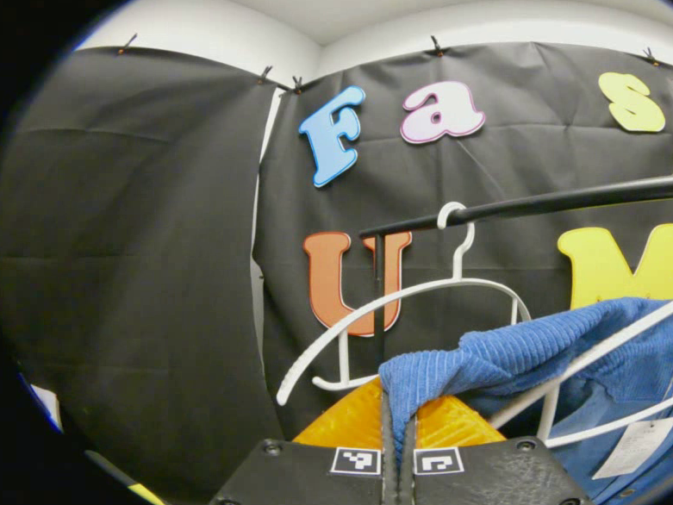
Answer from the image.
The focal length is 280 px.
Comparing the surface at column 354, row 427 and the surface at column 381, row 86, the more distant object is the surface at column 381, row 86.
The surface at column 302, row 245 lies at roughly 0.747 metres from the camera.
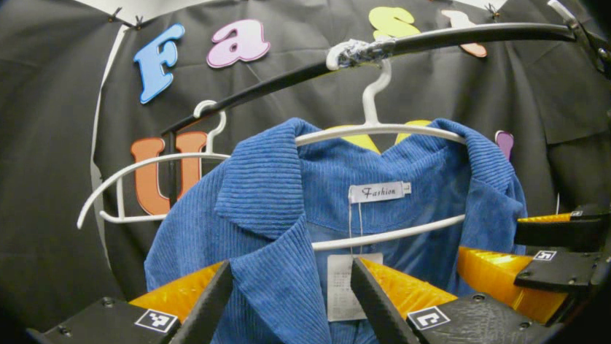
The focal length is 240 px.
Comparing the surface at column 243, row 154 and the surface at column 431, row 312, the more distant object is the surface at column 243, row 154.
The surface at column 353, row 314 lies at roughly 0.176 metres from the camera.
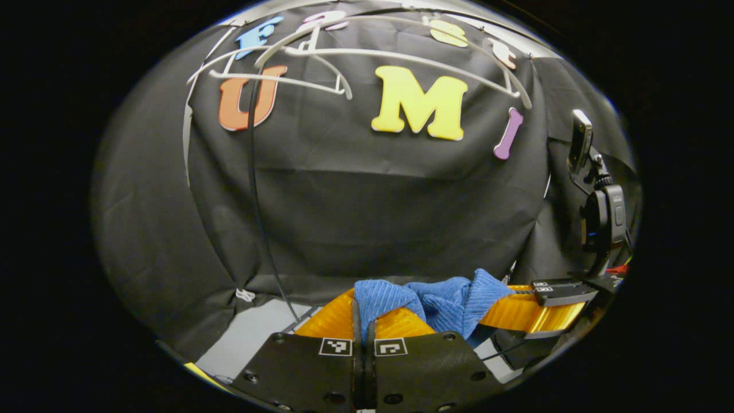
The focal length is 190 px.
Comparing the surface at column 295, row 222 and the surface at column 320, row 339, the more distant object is the surface at column 295, row 222.
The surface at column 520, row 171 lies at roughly 0.555 metres from the camera.
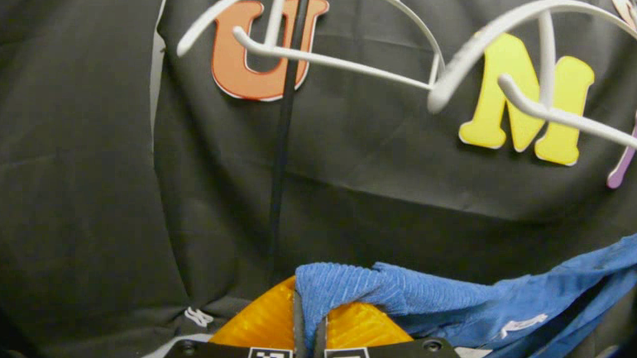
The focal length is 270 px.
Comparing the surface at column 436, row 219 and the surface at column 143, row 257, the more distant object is the surface at column 143, row 257.
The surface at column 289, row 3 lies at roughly 0.462 metres from the camera.
